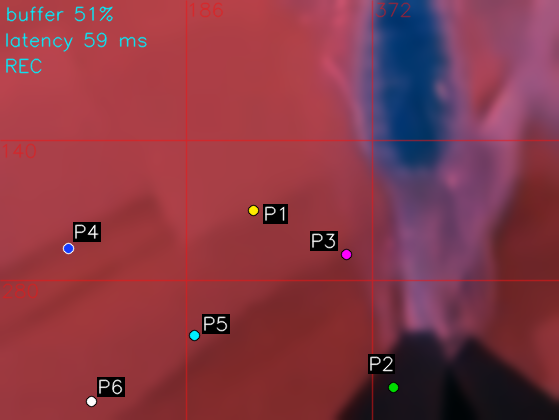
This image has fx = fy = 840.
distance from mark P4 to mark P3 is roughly 4.7 centimetres
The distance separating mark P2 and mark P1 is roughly 6.4 centimetres.
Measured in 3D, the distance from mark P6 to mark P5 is 2.0 centimetres.
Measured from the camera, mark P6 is 14.2 centimetres away.
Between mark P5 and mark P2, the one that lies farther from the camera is mark P5.
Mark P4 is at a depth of 14.1 centimetres.
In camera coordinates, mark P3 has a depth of 14.5 centimetres.
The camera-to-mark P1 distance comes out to 14.4 centimetres.
